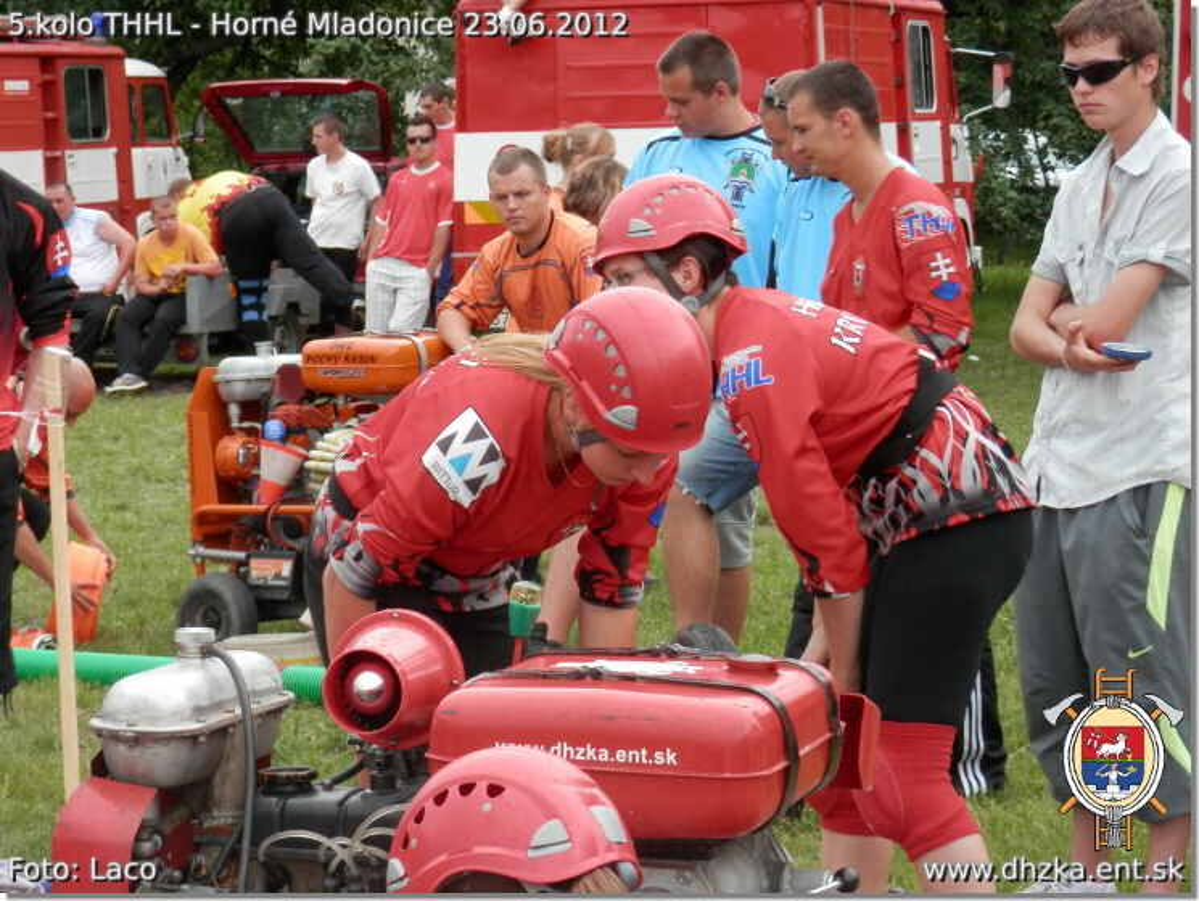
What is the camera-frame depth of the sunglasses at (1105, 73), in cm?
705.0
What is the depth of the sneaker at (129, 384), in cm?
2100.0
